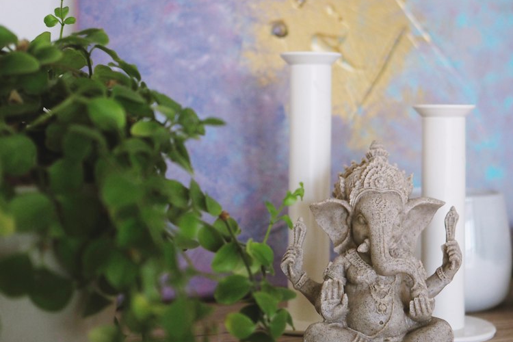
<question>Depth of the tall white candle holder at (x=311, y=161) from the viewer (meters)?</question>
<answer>0.740 m.</answer>
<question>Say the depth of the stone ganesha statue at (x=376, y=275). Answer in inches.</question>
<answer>Looks like 25.8 in.</answer>
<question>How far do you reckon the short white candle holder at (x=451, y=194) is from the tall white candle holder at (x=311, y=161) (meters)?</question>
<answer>Best guess: 0.100 m.</answer>
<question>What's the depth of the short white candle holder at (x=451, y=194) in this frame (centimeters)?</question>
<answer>Depth: 73.4 cm.</answer>
